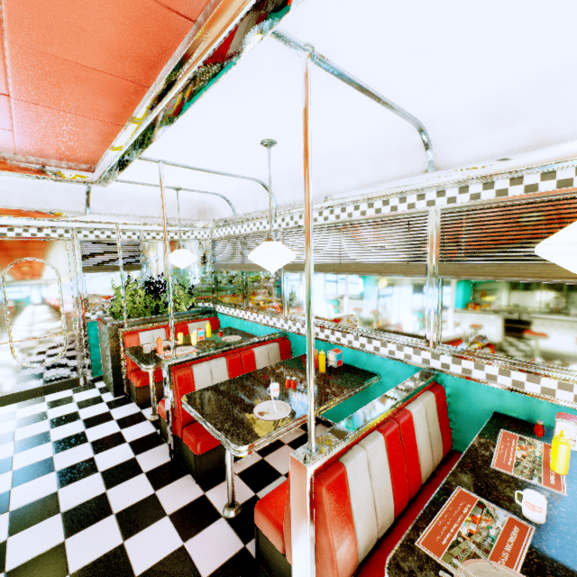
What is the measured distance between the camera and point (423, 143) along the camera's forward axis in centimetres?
227

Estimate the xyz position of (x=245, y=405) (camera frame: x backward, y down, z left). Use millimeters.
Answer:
(-2430, 983, 361)

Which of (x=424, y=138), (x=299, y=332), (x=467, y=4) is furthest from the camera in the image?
(x=299, y=332)

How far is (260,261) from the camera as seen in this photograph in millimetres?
2424

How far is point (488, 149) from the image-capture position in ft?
6.73

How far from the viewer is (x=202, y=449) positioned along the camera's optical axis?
2740 millimetres

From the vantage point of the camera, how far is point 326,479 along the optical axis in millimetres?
1503

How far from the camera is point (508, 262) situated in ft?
7.02

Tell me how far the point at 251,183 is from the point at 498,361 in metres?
3.24

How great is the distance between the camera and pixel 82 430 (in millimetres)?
3689

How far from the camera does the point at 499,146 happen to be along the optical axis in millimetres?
2004

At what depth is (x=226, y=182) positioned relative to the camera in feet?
12.2

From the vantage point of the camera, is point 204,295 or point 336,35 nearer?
point 336,35

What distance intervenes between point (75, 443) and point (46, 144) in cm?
328

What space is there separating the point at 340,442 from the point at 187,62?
6.93 ft

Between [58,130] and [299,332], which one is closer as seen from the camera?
[58,130]

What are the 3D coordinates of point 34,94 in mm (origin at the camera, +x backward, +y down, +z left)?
(-1854, -1249, 1631)

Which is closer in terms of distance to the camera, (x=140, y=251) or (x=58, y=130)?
(x=58, y=130)

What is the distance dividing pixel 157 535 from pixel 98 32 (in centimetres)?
328

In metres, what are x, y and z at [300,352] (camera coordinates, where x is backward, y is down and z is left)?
(-3.88, 0.87, -0.16)

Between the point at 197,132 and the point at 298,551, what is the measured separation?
2.82 metres

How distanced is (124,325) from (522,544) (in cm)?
488

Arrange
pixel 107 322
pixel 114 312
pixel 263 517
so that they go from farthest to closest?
pixel 114 312, pixel 107 322, pixel 263 517
